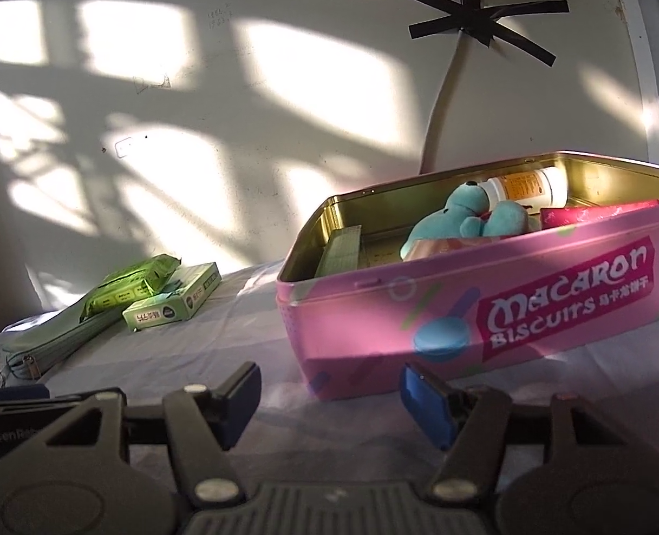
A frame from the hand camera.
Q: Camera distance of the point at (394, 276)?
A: 187 millimetres
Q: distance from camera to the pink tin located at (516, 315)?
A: 188 millimetres
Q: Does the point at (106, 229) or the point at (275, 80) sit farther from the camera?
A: the point at (106, 229)
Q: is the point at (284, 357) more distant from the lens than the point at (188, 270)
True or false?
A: false
